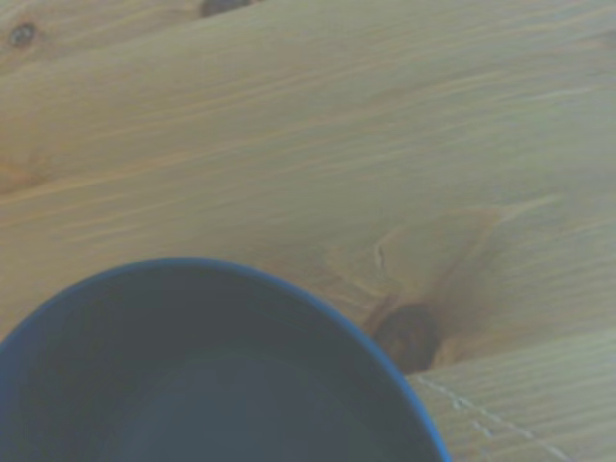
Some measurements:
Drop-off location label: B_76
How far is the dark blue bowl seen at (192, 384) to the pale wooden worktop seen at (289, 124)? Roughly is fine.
0.09 m
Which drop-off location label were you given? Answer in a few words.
B_76
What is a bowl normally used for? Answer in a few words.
Holding or serving food
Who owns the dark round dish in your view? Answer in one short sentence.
I can't tell who owns it from the photo.
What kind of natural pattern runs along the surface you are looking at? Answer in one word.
Woodgrain
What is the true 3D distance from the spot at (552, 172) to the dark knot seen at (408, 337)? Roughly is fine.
0.07 m
